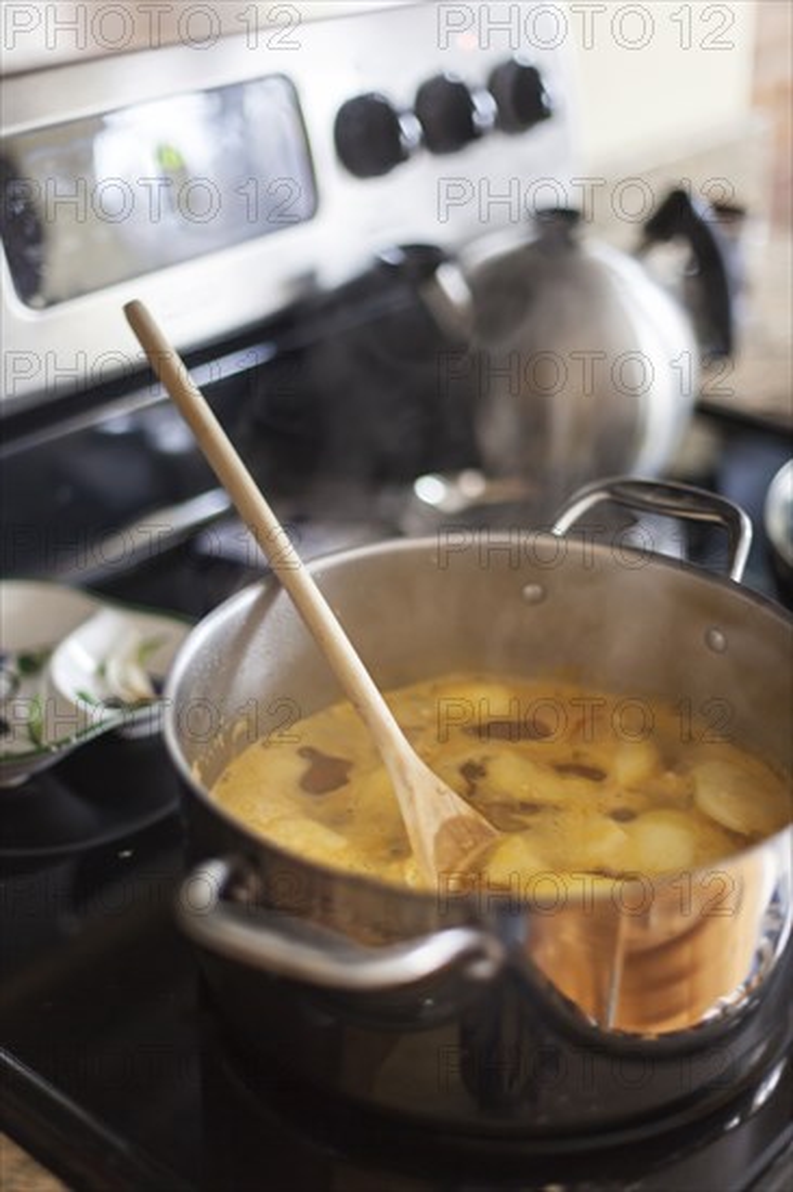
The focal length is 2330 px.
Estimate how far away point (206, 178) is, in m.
1.23
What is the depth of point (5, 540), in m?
1.24
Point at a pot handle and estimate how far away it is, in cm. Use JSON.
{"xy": [321, 946], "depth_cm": 83.8}
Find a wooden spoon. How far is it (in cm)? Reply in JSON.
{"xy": [406, 770], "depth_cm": 100.6}
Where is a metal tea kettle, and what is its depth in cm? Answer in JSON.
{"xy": [575, 347], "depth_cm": 129.6}
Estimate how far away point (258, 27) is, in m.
1.22
